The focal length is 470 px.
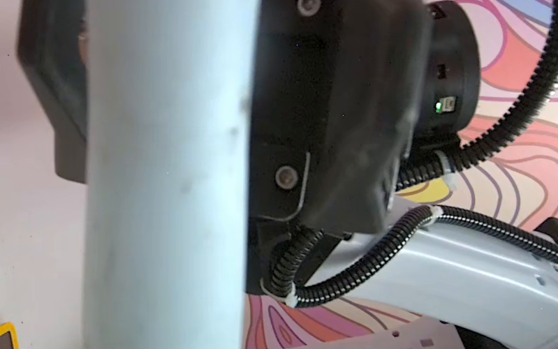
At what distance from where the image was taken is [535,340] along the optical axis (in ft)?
1.190

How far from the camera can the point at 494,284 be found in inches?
13.19

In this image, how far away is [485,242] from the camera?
35.2cm

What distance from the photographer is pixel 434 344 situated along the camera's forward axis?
0.421 metres

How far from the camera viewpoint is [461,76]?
0.231 metres

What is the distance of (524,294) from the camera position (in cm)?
34.2

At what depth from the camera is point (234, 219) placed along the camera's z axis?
0.064 metres
